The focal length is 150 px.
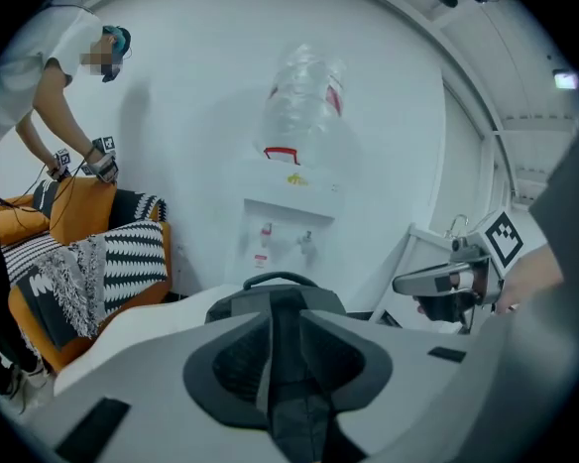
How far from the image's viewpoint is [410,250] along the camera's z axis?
85.0 centimetres

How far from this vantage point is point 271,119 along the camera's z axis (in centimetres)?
37.3

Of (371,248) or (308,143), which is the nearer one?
(308,143)

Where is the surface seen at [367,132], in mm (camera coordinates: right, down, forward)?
(407, -517, 660)

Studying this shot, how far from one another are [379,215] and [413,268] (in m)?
0.456

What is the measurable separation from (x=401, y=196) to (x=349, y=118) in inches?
21.23

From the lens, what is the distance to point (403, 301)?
2.696ft

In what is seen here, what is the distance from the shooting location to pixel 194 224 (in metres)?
0.644

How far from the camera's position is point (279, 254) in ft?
1.417

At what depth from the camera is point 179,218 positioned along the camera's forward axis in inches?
24.59

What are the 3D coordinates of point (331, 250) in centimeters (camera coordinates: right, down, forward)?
(22.6, 10.0, 78.7)

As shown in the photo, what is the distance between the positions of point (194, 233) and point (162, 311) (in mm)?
464

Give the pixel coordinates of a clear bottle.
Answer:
[303,94]

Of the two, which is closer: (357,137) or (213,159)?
(213,159)

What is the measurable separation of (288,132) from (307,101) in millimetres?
107

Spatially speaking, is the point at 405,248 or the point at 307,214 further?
the point at 405,248

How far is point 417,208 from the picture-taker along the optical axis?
2.776 ft

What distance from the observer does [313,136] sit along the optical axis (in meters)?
0.383
